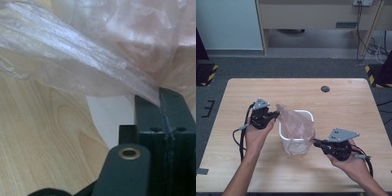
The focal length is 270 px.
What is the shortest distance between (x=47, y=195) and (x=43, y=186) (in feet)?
0.59

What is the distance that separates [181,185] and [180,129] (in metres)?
0.02

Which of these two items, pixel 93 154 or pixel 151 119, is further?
pixel 93 154

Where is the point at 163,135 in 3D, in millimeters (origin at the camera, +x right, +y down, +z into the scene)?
(20, 11, 79)

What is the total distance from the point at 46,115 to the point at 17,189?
7.7 cm

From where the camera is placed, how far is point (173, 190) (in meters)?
0.08

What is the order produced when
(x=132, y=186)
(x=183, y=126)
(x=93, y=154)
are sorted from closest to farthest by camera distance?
(x=132, y=186) → (x=183, y=126) → (x=93, y=154)

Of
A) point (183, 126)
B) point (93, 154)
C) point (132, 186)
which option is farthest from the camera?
point (93, 154)

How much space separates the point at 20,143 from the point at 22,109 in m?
0.04

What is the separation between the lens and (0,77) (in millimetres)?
328

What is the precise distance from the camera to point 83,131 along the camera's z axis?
10.27 inches

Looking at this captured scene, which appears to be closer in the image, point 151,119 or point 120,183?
point 120,183

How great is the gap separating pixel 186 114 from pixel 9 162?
7.99 inches

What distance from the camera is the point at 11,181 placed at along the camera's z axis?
23.7 cm

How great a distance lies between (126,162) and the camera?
0.07 meters

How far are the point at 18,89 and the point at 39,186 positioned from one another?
12.1cm

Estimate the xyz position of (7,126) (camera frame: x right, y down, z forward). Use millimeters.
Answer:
(-88, 28, 278)

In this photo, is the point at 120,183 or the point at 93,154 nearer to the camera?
the point at 120,183

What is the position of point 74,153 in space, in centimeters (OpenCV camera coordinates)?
(-2.1, 5.0, 24.6)

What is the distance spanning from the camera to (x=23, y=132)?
0.885 ft

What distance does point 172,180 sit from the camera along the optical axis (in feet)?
0.26

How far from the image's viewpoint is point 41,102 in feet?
0.96

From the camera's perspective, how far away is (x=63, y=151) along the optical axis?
0.25 m
